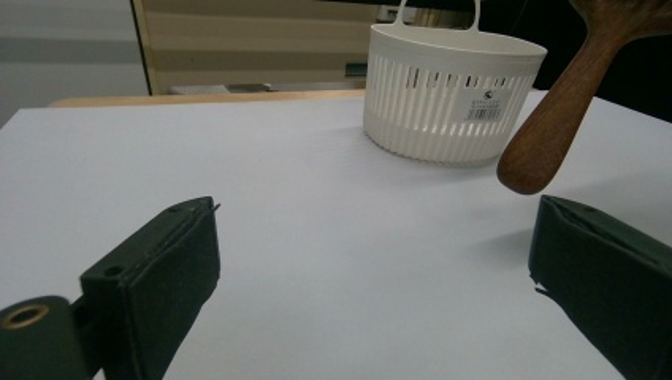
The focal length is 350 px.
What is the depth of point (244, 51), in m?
1.35
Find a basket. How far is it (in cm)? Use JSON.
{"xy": [450, 76], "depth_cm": 26.8}
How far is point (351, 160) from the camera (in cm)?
30.9
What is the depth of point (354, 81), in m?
1.61
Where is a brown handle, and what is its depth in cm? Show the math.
Pixel: (534, 152)
Edges: (514, 189), (609, 30)
Size in the image = sqrt((609 - 514)^2 + (189 - 30)^2) = 185 px
Actual size: about 10.0 cm
Distance = focal length * actual size / size in the image = 350 * 10.0 / 185 = 18.9 cm
